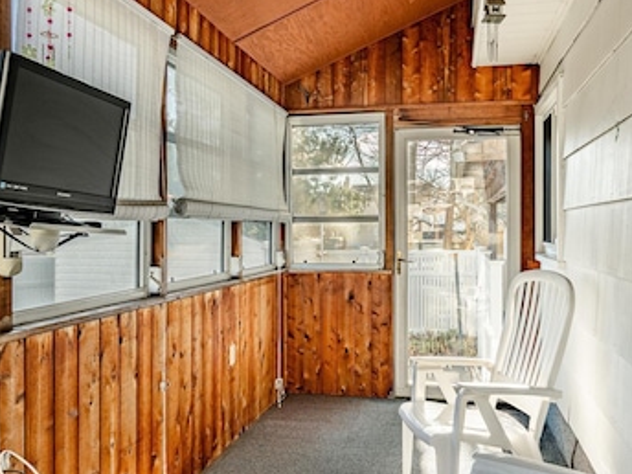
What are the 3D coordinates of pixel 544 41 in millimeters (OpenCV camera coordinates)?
(1429, -1219, 3484)

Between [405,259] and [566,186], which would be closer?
[566,186]

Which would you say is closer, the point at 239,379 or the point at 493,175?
the point at 239,379

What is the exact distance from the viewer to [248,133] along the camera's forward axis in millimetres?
3526

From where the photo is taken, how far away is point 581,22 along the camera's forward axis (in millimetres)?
2624

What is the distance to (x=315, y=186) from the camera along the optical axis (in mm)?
4414

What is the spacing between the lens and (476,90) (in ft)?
13.4

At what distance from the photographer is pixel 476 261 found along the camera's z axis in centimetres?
417

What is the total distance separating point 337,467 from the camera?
9.78ft

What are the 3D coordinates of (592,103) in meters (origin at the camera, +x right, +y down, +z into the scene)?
(1.18, -0.57, 2.37)

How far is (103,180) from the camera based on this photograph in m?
1.80

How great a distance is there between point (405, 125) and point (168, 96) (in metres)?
2.08

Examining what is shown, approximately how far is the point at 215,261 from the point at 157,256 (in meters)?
0.80

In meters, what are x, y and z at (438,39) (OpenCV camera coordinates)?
(0.90, -1.45, 4.13)

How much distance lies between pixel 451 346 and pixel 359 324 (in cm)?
71

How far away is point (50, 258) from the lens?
6.73 ft

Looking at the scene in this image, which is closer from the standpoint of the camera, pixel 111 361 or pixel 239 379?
pixel 111 361

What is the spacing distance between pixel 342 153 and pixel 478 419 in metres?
2.45

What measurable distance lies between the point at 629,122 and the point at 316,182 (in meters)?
2.75

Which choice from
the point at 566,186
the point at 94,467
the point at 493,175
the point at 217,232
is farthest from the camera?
the point at 493,175

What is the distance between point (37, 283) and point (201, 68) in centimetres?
142

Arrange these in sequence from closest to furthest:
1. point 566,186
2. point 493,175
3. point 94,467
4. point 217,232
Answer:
point 94,467 → point 566,186 → point 217,232 → point 493,175

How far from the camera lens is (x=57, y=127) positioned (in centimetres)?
158
